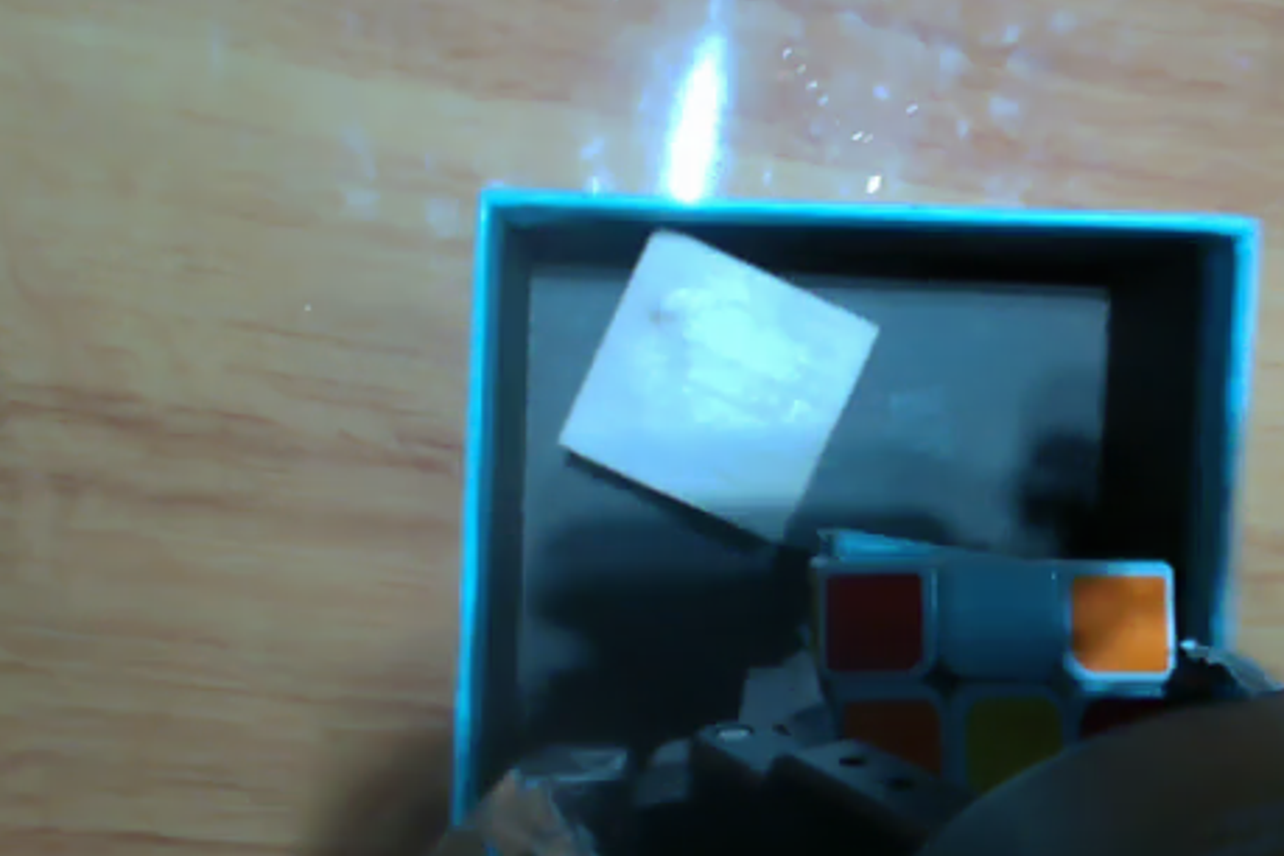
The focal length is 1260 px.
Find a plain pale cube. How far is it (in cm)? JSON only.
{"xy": [734, 356], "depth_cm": 24.8}
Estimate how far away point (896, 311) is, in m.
0.30
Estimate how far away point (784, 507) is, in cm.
25.0
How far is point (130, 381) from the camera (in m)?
0.30
